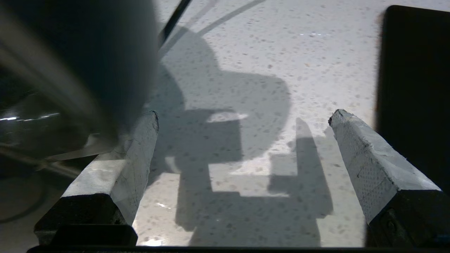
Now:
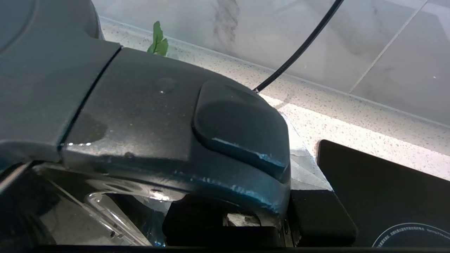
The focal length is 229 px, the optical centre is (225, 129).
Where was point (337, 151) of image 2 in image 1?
[426, 22]
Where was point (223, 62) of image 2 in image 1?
out of view
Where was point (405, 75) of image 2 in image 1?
out of view
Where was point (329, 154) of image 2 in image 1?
[412, 28]
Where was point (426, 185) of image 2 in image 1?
out of view
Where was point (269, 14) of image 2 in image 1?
out of view
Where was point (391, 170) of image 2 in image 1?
out of view
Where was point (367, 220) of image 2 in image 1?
out of view
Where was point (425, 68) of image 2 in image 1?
out of view
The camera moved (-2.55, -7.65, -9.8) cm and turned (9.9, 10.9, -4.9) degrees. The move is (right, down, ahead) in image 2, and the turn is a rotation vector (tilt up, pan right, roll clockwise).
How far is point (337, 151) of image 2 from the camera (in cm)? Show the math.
Same point in image 1: (426, 22)
Lens distortion: small
Without the rotation = (426, 22) rotated by (-9.9, -10.9, 4.9) degrees = (357, 90)
Disparity in y = 90 − 151 = -61 px
Pixels from centre = 90 − 129 = -39 px
Depth = (focal length × move down − pixels from centre × move ahead) / disparity = (229 × (-7.65) − (-39) × (-9.8)) / (-61) = (-1751.85 − 382.2) / (-61) = -2134.05 / (-61) = 35.0 cm
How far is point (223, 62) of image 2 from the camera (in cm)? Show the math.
Same point in image 1: out of view, so can't triangulate
Depth ≈ 37.7 cm
